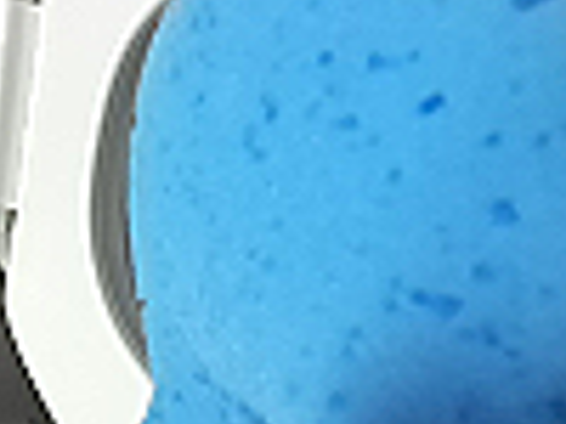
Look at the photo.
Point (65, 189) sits 293 mm from the camera.
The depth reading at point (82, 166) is 285 mm.
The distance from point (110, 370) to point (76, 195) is 105 mm.
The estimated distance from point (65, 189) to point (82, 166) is 21 mm.
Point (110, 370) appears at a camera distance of 272 mm.
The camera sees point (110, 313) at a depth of 278 mm.
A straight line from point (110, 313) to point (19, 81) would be 152 mm long.
